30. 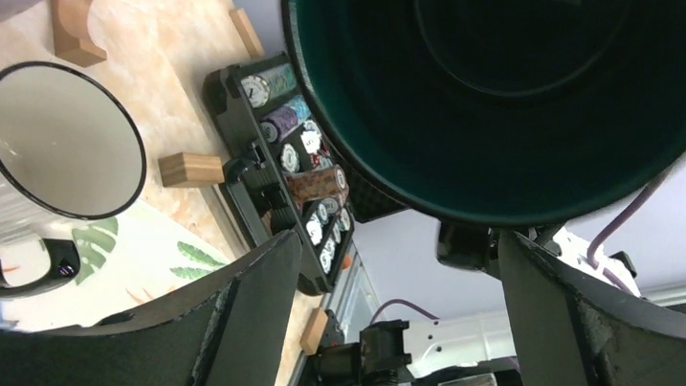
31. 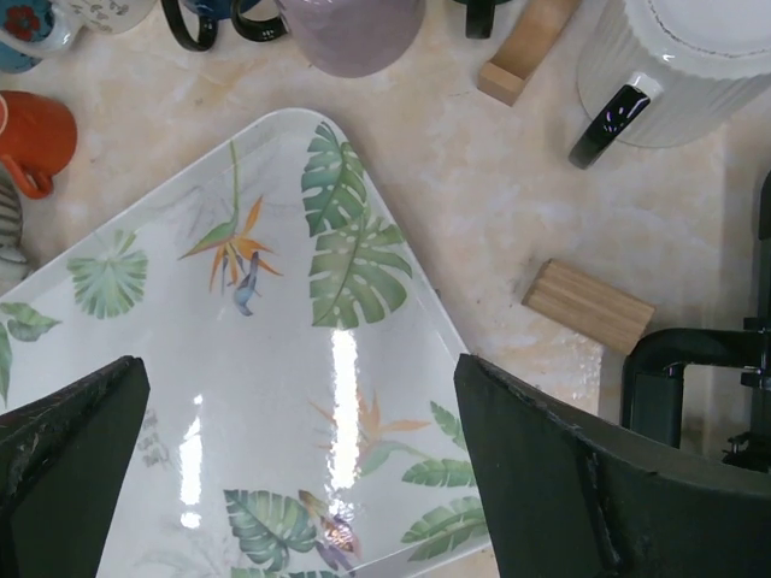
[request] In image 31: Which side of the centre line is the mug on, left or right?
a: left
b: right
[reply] a: left
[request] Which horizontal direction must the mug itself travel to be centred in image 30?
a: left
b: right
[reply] b: right
